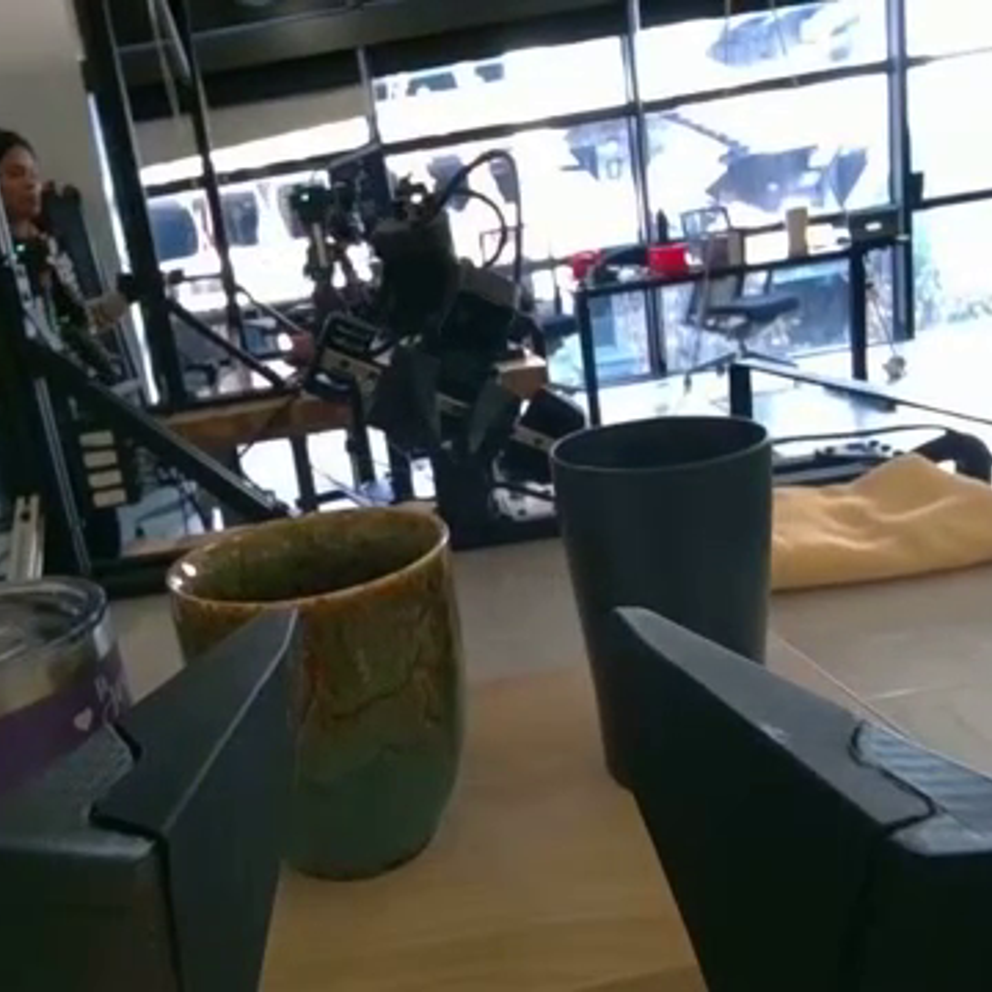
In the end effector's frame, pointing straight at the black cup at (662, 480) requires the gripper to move down.
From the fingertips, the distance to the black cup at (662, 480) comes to 19.6cm.
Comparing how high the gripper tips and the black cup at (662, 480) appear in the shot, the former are lower.
